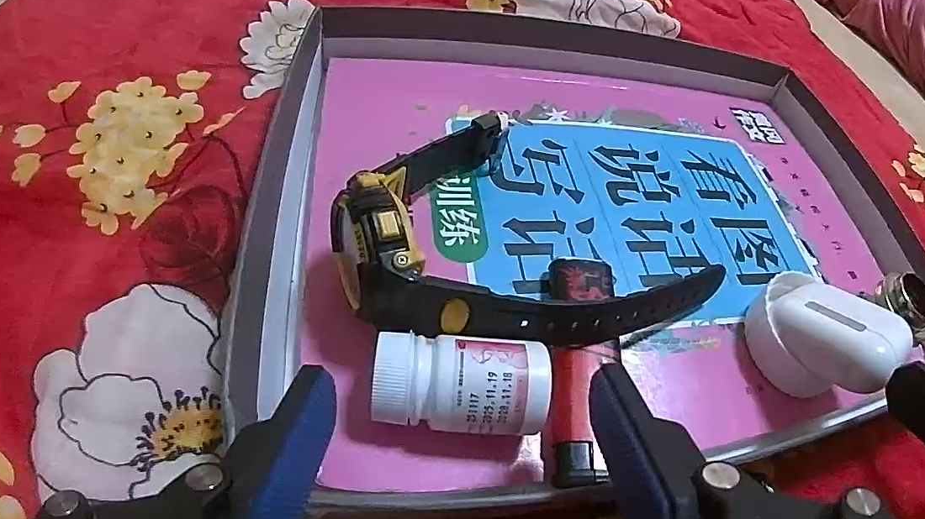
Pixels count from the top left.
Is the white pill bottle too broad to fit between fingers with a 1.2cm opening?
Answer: Yes.
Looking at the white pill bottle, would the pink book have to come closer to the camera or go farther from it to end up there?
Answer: Closer.
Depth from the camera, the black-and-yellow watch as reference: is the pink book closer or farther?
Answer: Farther.
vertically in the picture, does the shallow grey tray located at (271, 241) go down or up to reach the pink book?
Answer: Up.
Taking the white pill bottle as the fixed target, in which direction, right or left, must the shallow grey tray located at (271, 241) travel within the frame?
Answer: Right.
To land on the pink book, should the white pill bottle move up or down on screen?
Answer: Up.
